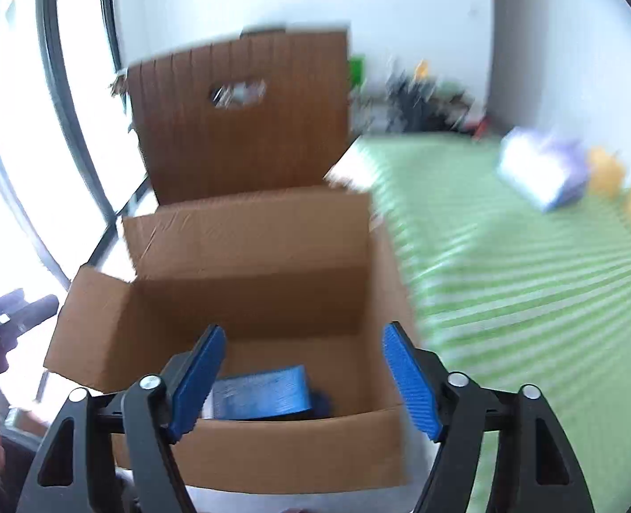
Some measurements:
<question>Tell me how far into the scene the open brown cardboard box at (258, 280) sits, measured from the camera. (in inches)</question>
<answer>Around 12.0 in.</answer>
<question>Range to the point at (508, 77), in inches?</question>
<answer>Around 86.5 in.</answer>
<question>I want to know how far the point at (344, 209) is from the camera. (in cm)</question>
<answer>Around 27.2 cm.</answer>
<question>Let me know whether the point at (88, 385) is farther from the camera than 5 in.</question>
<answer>Yes.</answer>
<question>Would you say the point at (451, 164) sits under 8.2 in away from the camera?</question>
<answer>No.</answer>
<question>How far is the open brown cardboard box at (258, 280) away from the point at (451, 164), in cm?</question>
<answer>Around 26.4 cm.</answer>
